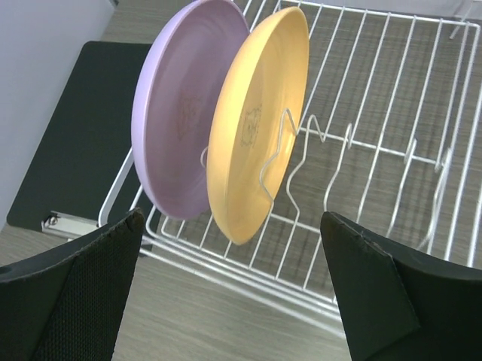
Prompt: Side offset from my fingertips to the lilac plate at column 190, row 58 (centimetres)?
Response: left by 3.8

Prompt: In 3D, how far are the fingertips from the rack at column 349, row 143 (centimetres)? Digits only.
Response: 24.9

Prompt: Compute the distance along the gripper's forward axis from the finger tips to the lilac plate. (Unit: centimetres) Digits only.
Response: 15.2

